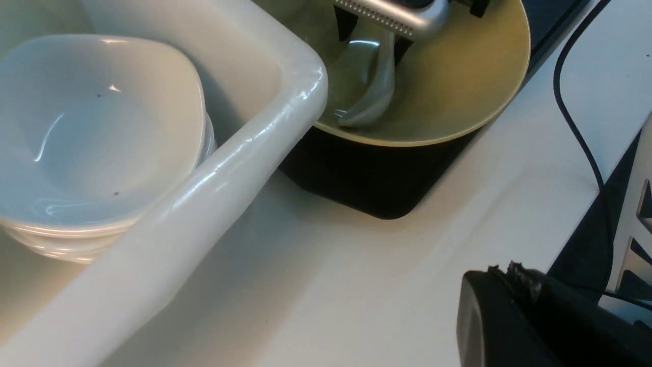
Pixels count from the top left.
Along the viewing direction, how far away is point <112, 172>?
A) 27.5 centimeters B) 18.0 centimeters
A) 27.5 centimeters
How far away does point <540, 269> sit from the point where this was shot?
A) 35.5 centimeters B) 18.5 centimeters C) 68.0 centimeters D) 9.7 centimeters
A) 35.5 centimeters
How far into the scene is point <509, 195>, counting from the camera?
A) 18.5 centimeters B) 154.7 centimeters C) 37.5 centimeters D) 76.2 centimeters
C) 37.5 centimeters
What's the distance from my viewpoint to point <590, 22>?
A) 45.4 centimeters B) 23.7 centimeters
A) 45.4 centimeters
